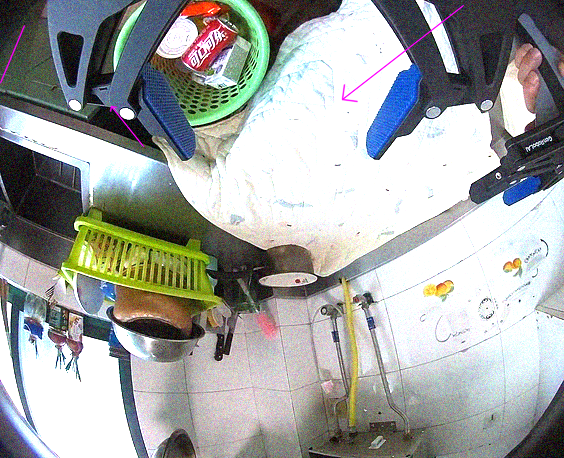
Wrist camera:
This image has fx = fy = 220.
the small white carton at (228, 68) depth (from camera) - 13 inches
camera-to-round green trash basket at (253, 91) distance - 13 inches
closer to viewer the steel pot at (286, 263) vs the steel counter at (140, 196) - the steel counter
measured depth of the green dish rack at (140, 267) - 17 inches
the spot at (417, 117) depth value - 3 inches
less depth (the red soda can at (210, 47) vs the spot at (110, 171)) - the red soda can at (210, 47)
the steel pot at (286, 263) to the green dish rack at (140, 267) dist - 16 inches
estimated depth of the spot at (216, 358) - 26 inches
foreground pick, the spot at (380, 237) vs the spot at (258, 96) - the spot at (258, 96)
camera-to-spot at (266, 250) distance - 27 inches
